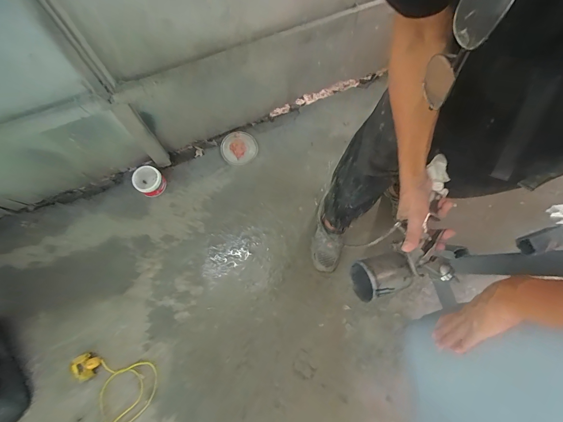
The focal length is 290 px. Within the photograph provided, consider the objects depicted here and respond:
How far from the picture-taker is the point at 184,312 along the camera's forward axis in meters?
1.055

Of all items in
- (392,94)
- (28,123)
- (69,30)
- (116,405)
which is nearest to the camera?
(392,94)

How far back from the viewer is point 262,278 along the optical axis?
1104mm

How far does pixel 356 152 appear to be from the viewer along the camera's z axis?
2.646ft

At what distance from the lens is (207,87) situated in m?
0.872

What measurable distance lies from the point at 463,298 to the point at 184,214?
1.098 metres

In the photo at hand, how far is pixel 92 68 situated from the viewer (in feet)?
1.988

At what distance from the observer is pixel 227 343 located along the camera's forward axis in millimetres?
1039

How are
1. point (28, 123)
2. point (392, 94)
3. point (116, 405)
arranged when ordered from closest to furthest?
1. point (392, 94)
2. point (28, 123)
3. point (116, 405)

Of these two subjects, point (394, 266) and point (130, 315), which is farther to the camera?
point (130, 315)

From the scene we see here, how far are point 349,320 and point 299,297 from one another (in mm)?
203

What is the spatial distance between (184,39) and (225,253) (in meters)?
0.711

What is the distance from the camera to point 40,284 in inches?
45.14

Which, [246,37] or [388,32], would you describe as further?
[388,32]

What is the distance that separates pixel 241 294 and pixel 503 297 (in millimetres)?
861

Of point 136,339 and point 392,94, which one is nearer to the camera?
point 392,94

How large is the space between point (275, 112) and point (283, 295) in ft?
2.599

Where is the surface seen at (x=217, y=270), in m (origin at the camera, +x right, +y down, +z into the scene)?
(-0.245, 0.228, 1.107)

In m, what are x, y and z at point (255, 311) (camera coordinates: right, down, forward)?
(-0.099, 0.377, 1.079)

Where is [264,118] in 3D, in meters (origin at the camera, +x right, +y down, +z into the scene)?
(-0.073, -0.408, 1.264)

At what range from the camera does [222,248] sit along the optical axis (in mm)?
1109

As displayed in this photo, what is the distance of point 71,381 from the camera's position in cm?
102.3

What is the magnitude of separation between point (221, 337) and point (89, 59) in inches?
35.96
